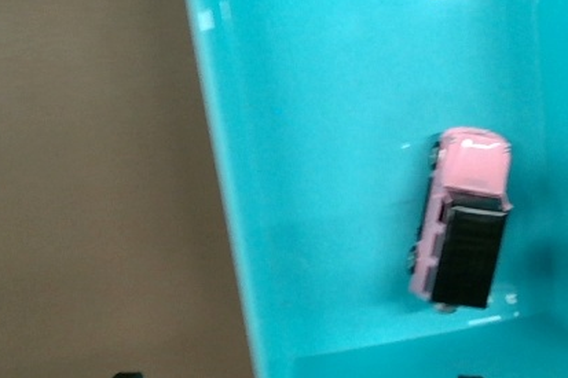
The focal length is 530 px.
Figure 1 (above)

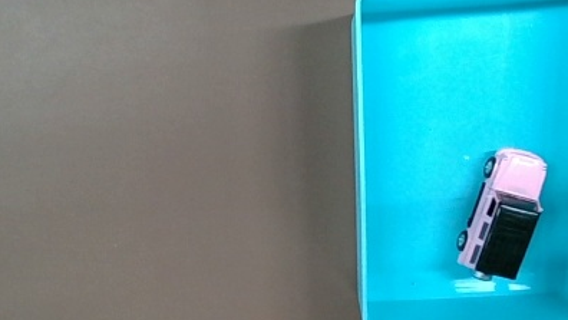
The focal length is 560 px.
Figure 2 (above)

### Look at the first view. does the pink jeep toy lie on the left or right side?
right

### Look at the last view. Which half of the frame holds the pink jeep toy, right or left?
right

